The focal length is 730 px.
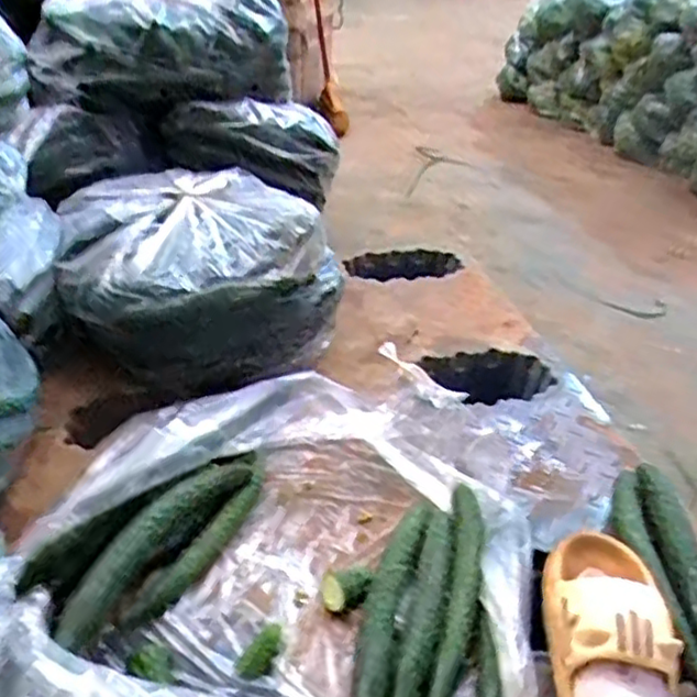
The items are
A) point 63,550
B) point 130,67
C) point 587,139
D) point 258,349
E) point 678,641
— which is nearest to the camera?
point 678,641

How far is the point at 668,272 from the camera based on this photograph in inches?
66.73

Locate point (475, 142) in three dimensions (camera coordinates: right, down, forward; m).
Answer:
(0.408, -0.662, 2.351)

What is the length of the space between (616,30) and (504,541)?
144.2 cm

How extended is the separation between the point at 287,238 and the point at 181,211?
16.8 cm

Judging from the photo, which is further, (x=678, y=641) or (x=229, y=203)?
(x=229, y=203)

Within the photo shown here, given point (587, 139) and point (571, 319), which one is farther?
point (587, 139)

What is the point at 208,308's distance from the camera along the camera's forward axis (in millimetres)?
995

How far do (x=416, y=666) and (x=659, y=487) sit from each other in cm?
38.7

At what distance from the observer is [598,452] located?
0.97 metres

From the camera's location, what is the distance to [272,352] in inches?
42.02

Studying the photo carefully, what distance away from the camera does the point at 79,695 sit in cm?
59.6

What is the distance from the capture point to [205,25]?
132.8 centimetres

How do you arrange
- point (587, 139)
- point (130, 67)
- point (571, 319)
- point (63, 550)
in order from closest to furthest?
point (63, 550) < point (130, 67) < point (571, 319) < point (587, 139)

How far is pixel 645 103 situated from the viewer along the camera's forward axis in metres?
1.91

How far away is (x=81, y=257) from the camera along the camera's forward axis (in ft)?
3.55

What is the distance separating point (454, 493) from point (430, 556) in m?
0.10

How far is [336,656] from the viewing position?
0.70m

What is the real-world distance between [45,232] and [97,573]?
24.48 inches

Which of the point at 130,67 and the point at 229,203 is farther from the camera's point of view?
the point at 130,67

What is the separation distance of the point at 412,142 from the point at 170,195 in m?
1.57

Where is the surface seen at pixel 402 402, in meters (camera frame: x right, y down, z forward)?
(0.068, 0.068, 0.915)

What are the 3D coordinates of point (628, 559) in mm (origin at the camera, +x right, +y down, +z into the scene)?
(271, 204, 709)
